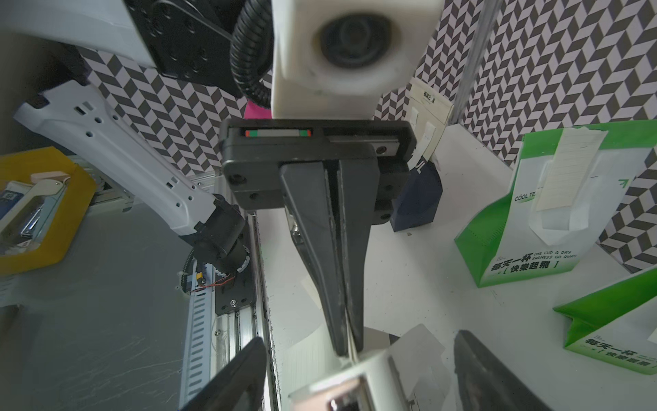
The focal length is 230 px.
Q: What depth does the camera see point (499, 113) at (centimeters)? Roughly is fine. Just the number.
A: 66
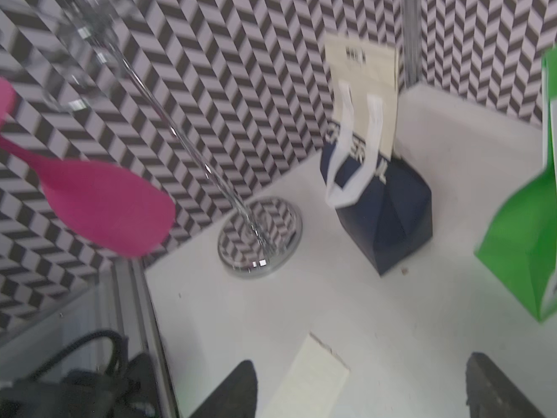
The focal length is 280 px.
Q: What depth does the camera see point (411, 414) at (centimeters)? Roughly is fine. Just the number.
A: 27
